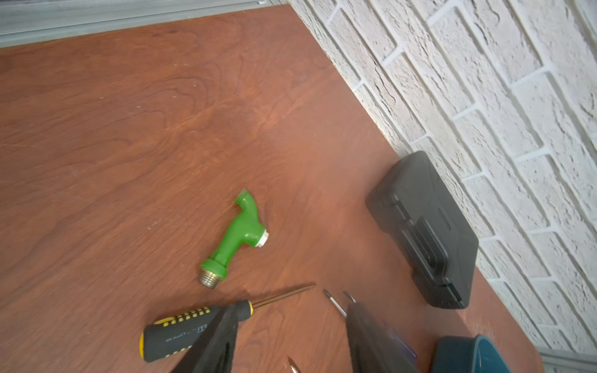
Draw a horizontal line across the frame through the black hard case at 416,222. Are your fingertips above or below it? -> below
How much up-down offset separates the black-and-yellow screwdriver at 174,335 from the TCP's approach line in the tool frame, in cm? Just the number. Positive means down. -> 9.0
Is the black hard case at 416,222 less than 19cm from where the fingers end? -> no
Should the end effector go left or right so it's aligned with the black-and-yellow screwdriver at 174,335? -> left
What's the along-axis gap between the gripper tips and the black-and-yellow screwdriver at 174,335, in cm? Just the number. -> 4.1
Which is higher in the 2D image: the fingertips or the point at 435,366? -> the fingertips
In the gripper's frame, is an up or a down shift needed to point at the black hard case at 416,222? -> down
